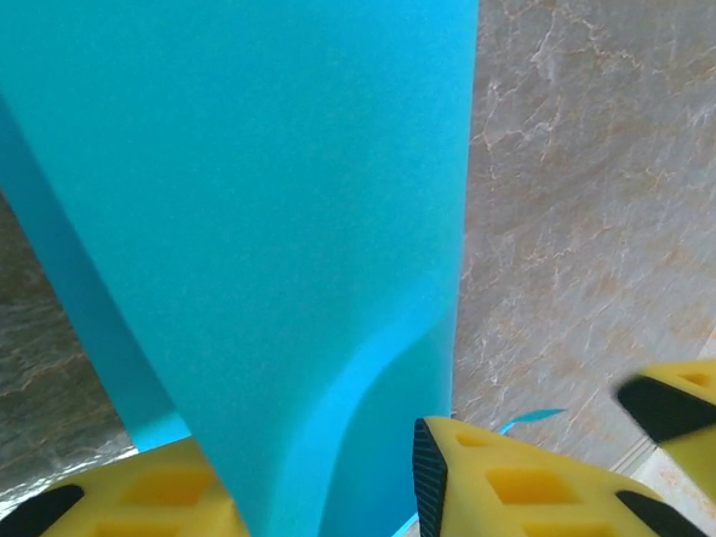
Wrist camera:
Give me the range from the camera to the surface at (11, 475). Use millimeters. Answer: approximately 80 mm
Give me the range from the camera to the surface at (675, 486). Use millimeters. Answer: approximately 649 mm
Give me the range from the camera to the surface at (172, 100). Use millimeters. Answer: approximately 66 mm
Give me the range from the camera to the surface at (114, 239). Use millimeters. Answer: approximately 71 mm
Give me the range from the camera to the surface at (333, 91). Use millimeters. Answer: approximately 84 mm
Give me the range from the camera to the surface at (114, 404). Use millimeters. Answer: approximately 86 mm
